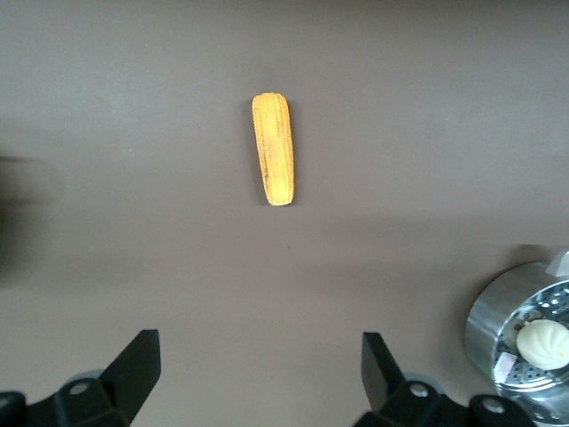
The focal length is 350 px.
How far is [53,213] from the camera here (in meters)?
0.519

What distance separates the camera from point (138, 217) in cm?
52.4

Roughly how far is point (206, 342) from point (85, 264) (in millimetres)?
228

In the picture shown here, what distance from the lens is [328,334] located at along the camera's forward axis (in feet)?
1.876

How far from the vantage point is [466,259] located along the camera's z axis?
554mm

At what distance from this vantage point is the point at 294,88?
495 mm

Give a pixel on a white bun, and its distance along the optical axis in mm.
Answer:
(524, 342), 563 mm

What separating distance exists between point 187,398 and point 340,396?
0.264 m

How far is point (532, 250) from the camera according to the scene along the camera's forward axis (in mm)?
555

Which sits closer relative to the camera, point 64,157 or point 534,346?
point 64,157

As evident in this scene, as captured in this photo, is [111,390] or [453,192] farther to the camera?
[453,192]

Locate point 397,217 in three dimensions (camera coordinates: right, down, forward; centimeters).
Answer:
(17.3, 0.4, 53.7)

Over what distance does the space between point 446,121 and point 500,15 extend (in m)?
0.161

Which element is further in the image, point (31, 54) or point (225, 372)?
point (225, 372)

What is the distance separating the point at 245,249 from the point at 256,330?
140mm

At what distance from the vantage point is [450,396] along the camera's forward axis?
1.979 ft

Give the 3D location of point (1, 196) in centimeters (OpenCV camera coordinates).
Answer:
(-42.8, -2.8, 51.1)

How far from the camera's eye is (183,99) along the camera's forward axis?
493 millimetres
